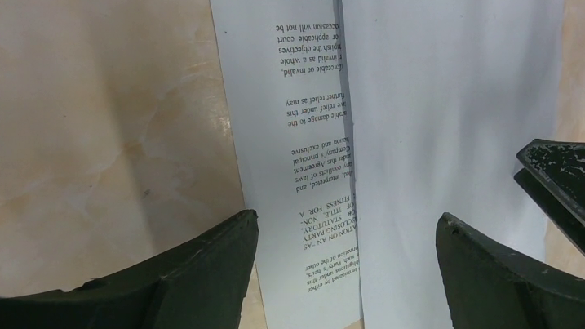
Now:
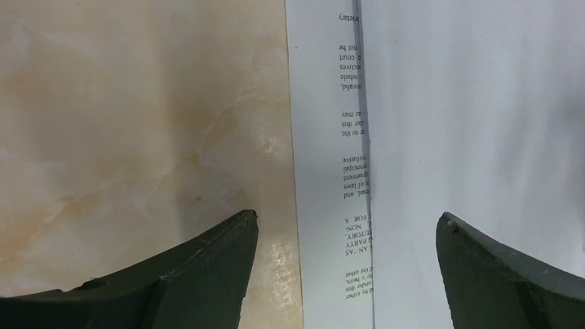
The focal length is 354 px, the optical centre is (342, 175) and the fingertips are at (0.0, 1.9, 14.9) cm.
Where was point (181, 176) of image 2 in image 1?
[124, 170]
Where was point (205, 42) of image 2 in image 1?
[137, 13]
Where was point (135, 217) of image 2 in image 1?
[74, 220]
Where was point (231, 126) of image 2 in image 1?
[177, 110]
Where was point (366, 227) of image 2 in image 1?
[322, 219]
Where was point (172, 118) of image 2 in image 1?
[107, 106]
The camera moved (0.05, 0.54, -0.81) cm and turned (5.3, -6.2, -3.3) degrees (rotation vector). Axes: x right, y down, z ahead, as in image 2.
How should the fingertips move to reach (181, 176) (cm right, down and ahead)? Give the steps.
Same point in image 1: (124, 170)
Lens distortion: small
Corrected for the turn = (124, 170) rotated by (-5.3, 6.2, 3.3) degrees = (173, 191)
Shift in y = 191 - 176 = 15 px
Pixels from centre = 191 - 175 = 16 px
Depth = (focal length * move down - pixels from centre * move ahead) / shift = (354 * 0.54 - 16 * (-0.81)) / 15 = (191.16 - (-12.96)) / 15 = 204.12 / 15 = 13.6 cm
Right of the camera = (x - centre x) * depth / focal length = (181 - 342) * 13.6 / 354 = -6.2 cm
Down from the camera = (y - centre y) * depth / focal length = (176 - 175) * 13.6 / 354 = 0.0 cm
From the fingertips = (right, down, depth) - fingertips = (-6.2, 0.0, 13.6) - (0.0, 1.9, 14.9) = (-6.2, -1.9, -1.3) cm
Would the fingertips close on that exact spot? no
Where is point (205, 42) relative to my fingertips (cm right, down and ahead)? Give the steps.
Same point in image 1: (137, 13)
Lens distortion: small
Corrected for the turn = (137, 13) rotated by (-5.3, 6.2, 3.3) degrees = (199, 49)
Shift in y = 49 - 42 = 7 px, too small to triangulate
Estimated depth ~ 13.2 cm
Right of the camera = (x - centre x) * depth / focal length = (205 - 342) * 13.2 / 354 = -5.1 cm
Down from the camera = (y - centre y) * depth / focal length = (42 - 175) * 13.2 / 354 = -5.0 cm
From the fingertips = (right, down, depth) - fingertips = (-5.1, -5.0, 13.2) - (0.0, 1.9, 14.9) = (-5.1, -6.9, -1.7) cm
Would the fingertips close on that exact spot? no
